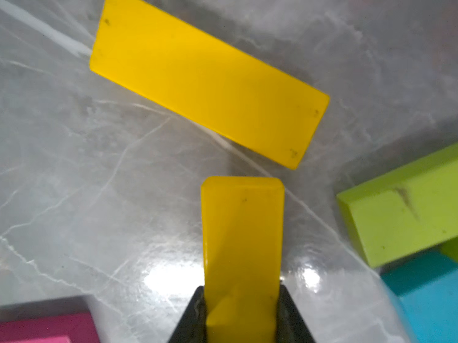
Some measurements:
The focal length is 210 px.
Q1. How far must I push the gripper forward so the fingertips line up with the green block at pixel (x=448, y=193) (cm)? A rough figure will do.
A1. The green block at pixel (x=448, y=193) is 1 cm ahead.

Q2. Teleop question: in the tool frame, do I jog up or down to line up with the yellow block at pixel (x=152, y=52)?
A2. In the gripper's own frame, the vertical direction toward the yellow block at pixel (x=152, y=52) is up.

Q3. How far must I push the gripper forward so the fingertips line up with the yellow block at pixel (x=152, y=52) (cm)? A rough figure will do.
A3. The yellow block at pixel (x=152, y=52) is 3 cm ahead.

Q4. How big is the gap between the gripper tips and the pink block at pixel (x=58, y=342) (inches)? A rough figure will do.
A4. 4 in.

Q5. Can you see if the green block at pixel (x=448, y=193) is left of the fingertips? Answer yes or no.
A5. no

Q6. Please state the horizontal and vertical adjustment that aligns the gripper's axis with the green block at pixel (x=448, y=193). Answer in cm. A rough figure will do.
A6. The alignment correction needed for the green block at pixel (x=448, y=193) in the tool frame is 9 cm right and 5 cm up.

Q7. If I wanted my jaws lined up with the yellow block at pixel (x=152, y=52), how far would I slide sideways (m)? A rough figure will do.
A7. About 0.03 m left, I think.

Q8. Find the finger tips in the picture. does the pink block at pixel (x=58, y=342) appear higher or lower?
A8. The pink block at pixel (x=58, y=342) is lower in the picture.

